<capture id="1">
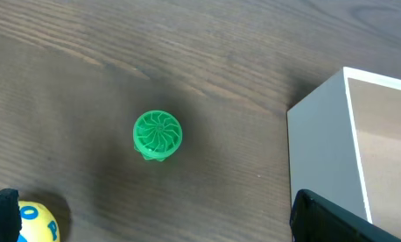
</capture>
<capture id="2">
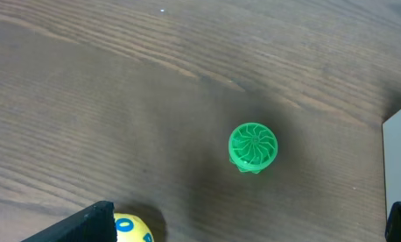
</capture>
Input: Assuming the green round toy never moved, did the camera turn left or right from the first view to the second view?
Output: Left.
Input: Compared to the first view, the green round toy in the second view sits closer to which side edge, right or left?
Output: Right.
